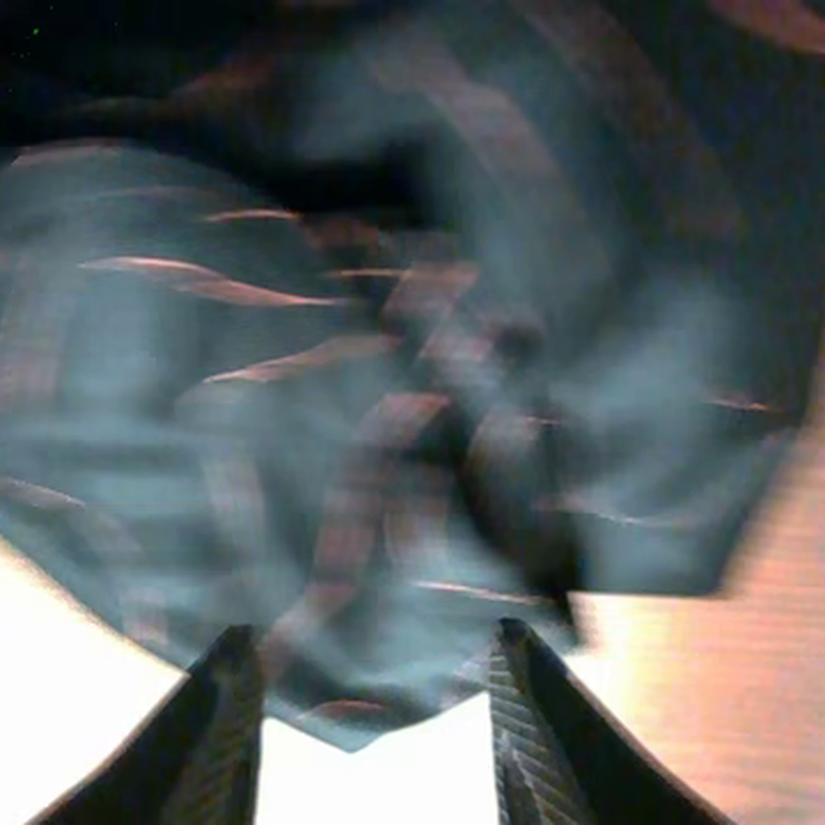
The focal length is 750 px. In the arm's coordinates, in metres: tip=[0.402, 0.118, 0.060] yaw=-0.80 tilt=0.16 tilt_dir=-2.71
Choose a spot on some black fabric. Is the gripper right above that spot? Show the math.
Black fabric: at (303, 299)
Spot straight below the gripper: (390, 404)
Gap right in the image ≈ -0.017 m
Gap up in the image ≈ 0.022 m
Image right, in the arm's axes = (cos(yaw), sin(yaw)) = (cos(-0.80), sin(-0.80)) = (0.697, -0.717)
Image up, in the arm's axes = (-sin(yaw), cos(yaw)) = (0.717, 0.697)
Move = gap right * image right + gap up * image up = -0.017 * (0.697, -0.717) + 0.022 * (0.717, 0.697) = (0.004, 0.028) m
Goal = tip + move = (0.402, 0.118) + (0.004, 0.028) = (0.406, 0.146) m
Length of the move = sqrt(0.004^2 + 0.028^2) = 0.028 m
Lined up (within 0.02 m)? 0.028 >= 0.02, so no
